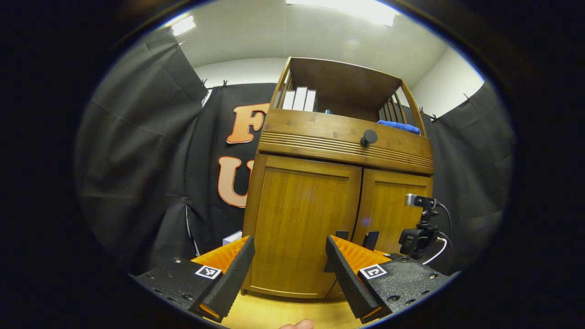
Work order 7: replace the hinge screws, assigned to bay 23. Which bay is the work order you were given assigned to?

The work order is assigned to bay 23.

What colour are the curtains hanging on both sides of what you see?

The curtains are black.

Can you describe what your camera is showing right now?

I see a wooden piece of furniture with two doors, a drawer and a shelf on top, with dark curtains around it, large letters hanging to the left and my gripper's two jaws in front.

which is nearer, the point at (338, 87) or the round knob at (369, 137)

The round knob

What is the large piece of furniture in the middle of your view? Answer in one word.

Cabinet

